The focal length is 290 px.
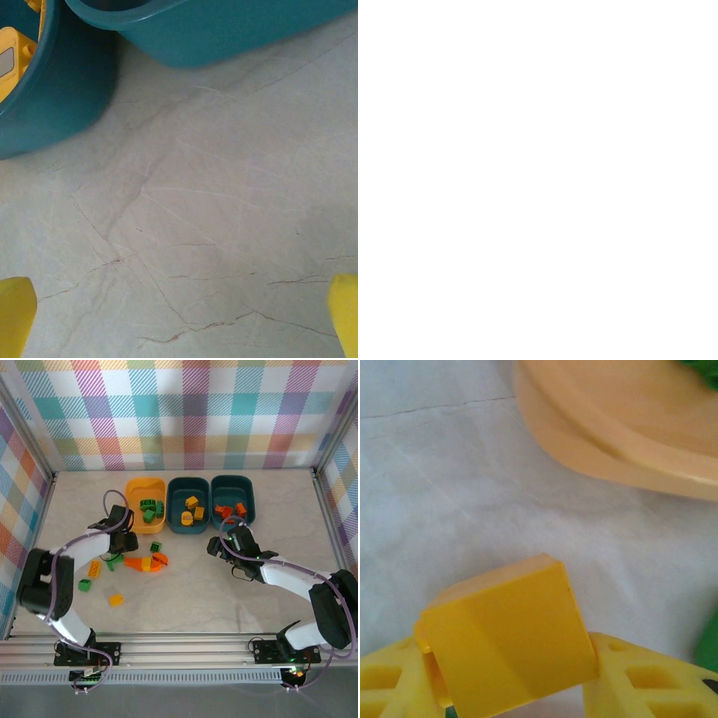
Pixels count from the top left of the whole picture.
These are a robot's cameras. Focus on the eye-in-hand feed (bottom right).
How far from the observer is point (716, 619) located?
5.36 inches

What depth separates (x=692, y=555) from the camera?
0.138 meters

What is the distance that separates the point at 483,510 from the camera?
0.122 meters

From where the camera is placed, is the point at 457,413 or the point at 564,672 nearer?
the point at 564,672

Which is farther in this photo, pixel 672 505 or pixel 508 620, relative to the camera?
pixel 672 505

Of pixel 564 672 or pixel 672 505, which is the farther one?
pixel 672 505

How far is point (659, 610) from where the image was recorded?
0.446ft

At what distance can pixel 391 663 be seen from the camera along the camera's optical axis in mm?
68

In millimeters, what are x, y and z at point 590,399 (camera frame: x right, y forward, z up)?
(22, 126, 59)

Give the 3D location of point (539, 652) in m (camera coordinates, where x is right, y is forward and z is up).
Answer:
(0.000, 0.073, -0.028)

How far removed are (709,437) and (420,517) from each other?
0.131m

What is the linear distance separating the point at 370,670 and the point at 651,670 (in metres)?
0.065

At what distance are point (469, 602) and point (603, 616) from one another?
77 millimetres

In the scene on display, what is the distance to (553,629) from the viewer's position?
74 mm

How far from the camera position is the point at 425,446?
11.7cm

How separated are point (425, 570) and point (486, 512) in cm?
3.5

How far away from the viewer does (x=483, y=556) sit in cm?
12.2
